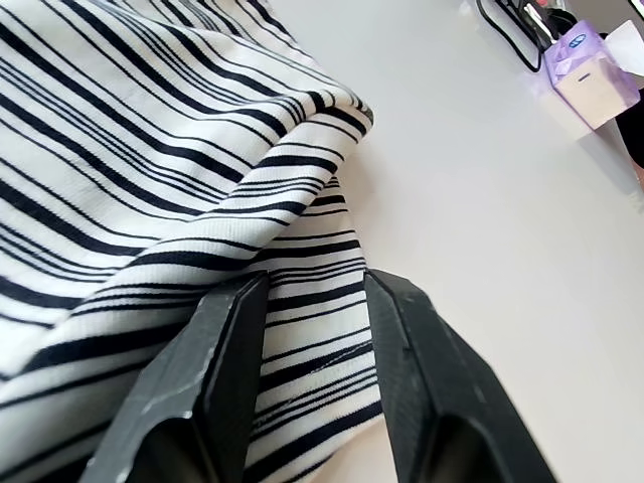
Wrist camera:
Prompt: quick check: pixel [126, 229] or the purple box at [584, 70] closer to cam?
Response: Pixel [126, 229].

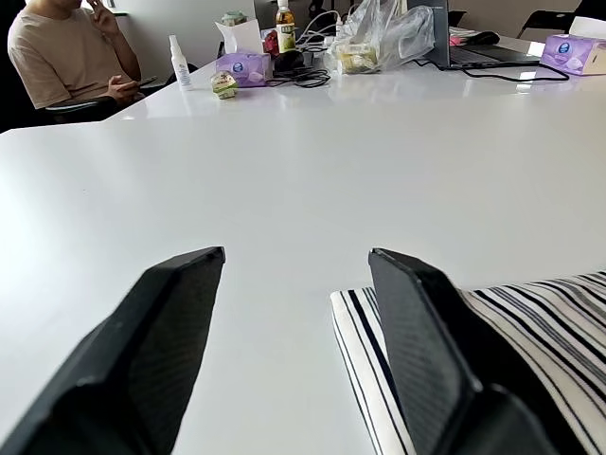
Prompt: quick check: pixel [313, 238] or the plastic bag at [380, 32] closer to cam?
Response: Pixel [313, 238].

